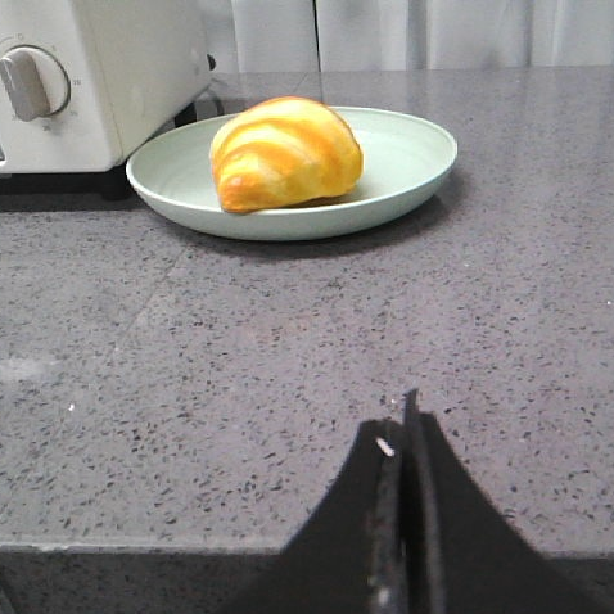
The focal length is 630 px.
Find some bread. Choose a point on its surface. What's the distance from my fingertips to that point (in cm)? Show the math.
Where the fingertips would meet: at (404, 467), depth ≈ 11.7 cm
Bread: at (287, 153), depth ≈ 31.2 cm
Forward = object depth - fingertip depth = 31.2 - 11.7 = 19.5 cm
Right of the fingertips ≈ -5.3 cm
Down from the fingertips ≈ -10.1 cm
Distance = √(forward² + right² + down²) = √(19.5² + (-5.3)² + (-10.1)²) = 22.6 cm
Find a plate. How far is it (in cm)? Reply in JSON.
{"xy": [410, 154], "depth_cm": 42.1}
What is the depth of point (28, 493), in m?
0.195
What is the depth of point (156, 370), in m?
0.246
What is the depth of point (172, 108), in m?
0.443
